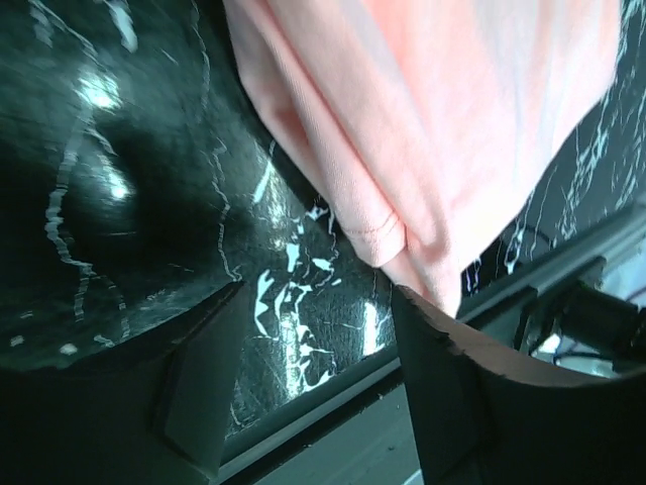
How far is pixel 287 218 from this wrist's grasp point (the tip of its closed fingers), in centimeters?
4.2

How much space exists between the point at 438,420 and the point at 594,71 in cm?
24.7

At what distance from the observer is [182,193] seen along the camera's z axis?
0.462 ft

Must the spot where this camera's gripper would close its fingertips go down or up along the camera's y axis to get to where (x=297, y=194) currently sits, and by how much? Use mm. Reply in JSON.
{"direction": "up", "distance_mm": 42}

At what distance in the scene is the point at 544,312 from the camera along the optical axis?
0.41 m

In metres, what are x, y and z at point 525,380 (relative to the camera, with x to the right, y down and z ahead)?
(0.032, 0.021, 0.062)

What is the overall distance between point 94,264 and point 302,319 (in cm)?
10.1

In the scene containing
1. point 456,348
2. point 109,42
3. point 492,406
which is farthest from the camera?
point 109,42

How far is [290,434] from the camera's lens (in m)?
0.23

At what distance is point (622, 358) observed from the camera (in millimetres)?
378

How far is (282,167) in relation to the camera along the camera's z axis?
0.16 m

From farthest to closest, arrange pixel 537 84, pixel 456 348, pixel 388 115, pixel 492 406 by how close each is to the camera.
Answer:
pixel 537 84 → pixel 388 115 → pixel 456 348 → pixel 492 406

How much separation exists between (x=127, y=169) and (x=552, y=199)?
0.35 meters

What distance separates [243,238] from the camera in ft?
0.54

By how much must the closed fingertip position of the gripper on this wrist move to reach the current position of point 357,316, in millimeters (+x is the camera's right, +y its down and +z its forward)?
(21, 21, 79)

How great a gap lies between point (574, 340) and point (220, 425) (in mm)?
433

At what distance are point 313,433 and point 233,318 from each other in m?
0.14

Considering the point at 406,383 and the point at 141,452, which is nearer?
the point at 141,452

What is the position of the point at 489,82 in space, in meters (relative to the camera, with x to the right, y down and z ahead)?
(0.075, -0.075, 0.179)

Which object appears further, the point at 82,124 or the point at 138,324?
the point at 138,324

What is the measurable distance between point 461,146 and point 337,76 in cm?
8.6

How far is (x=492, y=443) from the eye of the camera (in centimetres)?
6.6

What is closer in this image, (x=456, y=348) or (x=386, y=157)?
(x=456, y=348)

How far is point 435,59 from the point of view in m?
0.16

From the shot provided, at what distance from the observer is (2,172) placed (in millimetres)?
108

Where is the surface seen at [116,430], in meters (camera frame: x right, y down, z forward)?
(-0.032, 0.029, 0.061)

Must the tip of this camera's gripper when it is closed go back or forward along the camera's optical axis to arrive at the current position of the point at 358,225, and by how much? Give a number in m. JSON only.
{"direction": "forward", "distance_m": 0.022}
